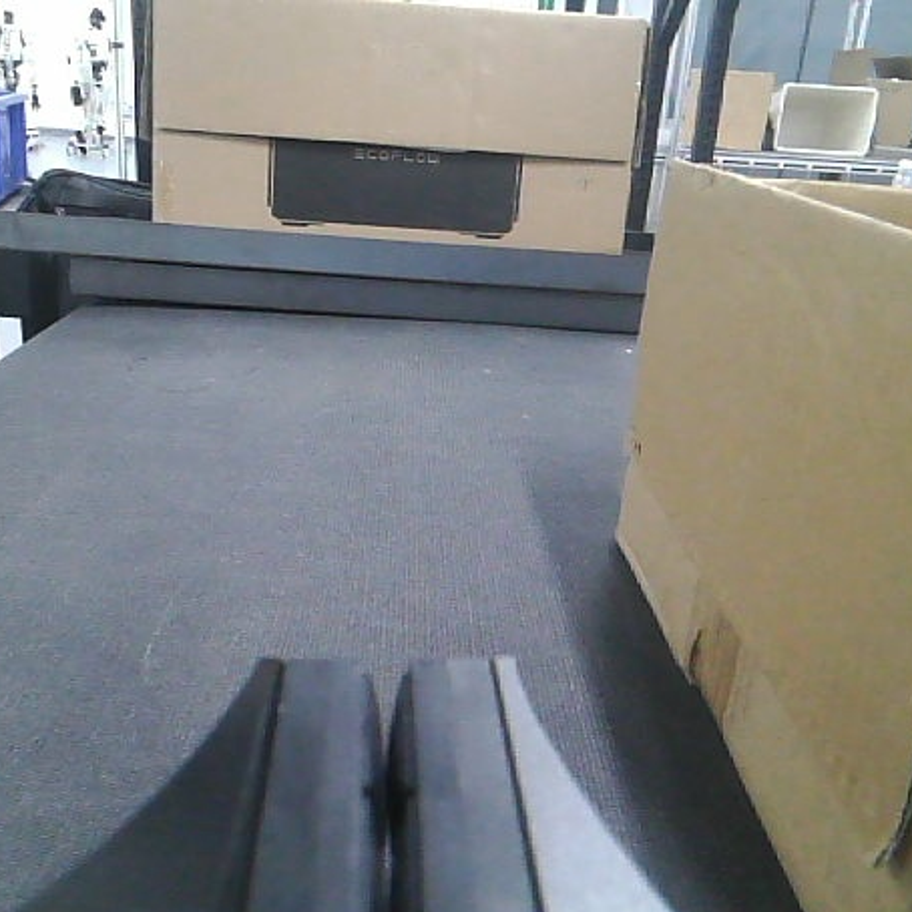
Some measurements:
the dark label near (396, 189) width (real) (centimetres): 8
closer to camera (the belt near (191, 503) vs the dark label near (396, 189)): belt
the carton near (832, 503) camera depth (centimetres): 28
